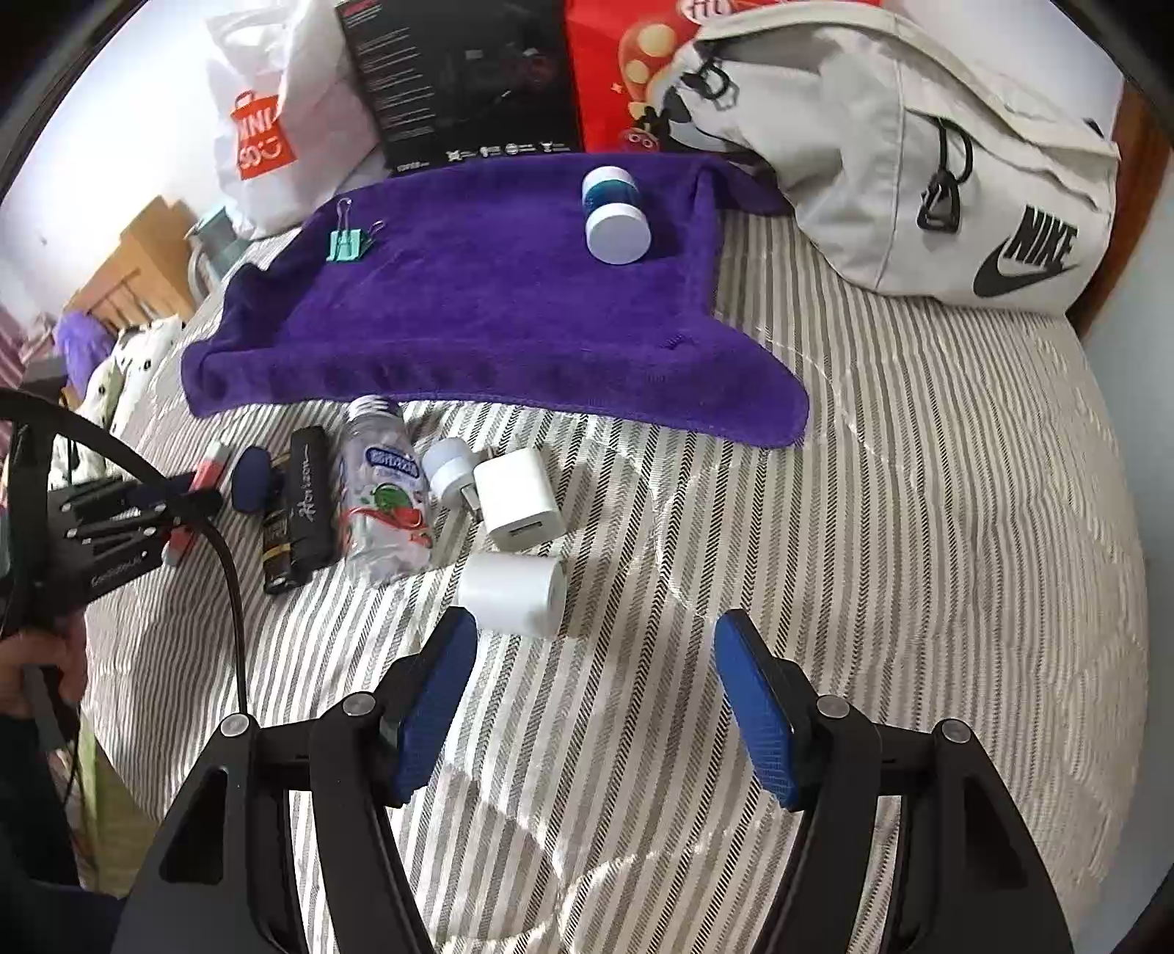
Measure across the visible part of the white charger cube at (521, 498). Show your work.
Real size ≈ 2.6 cm
Edges: (482, 512), (551, 489)
Apparent size = √((551 − 482)² + (512 − 489)²) = 73 px
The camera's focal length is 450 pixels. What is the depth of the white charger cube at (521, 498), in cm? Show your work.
Depth = focal length × real size ÷ apparent size = 450 × 2.6 ÷ 73 = 16.0 cm
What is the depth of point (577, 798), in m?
0.132
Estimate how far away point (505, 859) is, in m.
0.122
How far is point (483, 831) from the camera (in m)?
0.128
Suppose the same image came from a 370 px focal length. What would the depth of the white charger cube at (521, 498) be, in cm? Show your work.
Depth = focal length × real size ÷ apparent size = 370 × 2.6 ÷ 73 = 13.2 cm
